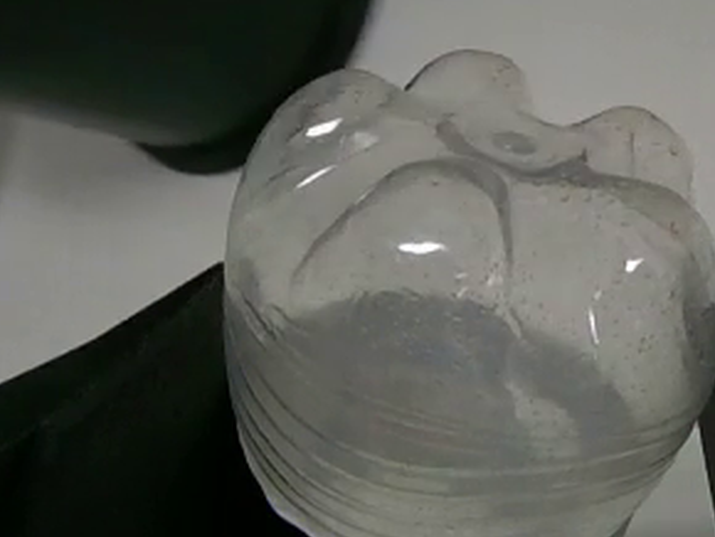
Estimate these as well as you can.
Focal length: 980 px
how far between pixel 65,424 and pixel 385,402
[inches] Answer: 1.3
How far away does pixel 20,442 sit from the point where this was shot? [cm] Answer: 8.8
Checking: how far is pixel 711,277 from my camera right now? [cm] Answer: 12.1
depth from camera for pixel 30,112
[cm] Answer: 50.5
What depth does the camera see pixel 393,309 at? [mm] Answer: 105
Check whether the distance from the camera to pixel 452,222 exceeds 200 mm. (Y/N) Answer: N
